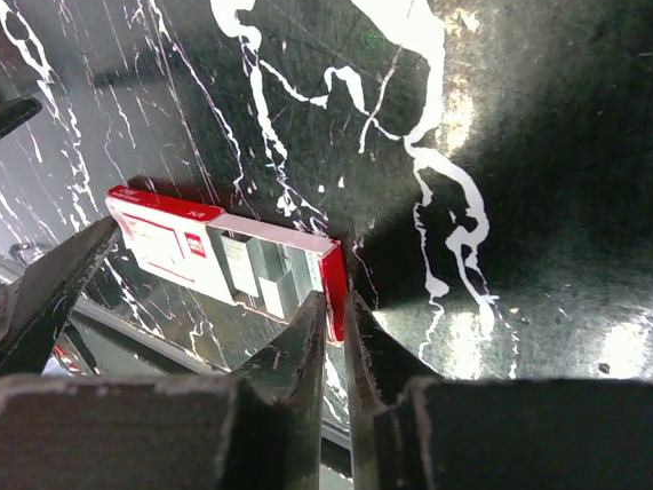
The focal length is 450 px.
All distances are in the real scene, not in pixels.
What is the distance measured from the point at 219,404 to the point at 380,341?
63 millimetres

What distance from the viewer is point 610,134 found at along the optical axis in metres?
0.079

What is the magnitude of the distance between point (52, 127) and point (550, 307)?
0.745 feet

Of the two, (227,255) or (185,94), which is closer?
(185,94)

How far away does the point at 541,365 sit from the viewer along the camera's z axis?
11.8 centimetres

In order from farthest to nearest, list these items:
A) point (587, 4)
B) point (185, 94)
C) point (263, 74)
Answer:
point (185, 94), point (263, 74), point (587, 4)

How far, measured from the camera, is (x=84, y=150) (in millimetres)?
209

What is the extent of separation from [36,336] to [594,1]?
0.201m

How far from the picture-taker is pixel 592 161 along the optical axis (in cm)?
8.4

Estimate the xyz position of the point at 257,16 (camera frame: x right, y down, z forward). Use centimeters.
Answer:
(-1.7, -5.7, 11.2)

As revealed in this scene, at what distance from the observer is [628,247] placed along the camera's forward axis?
0.088 metres

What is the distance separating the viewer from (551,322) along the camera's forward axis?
109 mm

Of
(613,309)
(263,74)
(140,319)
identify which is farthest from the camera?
(140,319)

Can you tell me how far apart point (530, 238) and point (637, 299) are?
2.5cm

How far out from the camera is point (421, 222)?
0.381ft

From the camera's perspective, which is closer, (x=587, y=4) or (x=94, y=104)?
(x=587, y=4)

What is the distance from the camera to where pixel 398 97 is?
0.101m

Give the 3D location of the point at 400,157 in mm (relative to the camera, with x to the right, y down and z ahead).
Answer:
(18, -21, 109)

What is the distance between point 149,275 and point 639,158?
0.228 metres

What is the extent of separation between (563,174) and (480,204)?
2.0 cm

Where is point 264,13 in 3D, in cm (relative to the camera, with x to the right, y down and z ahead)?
(-1.5, -5.7, 11.0)

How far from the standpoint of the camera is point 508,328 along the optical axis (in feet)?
0.387

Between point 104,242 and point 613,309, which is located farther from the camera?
point 104,242
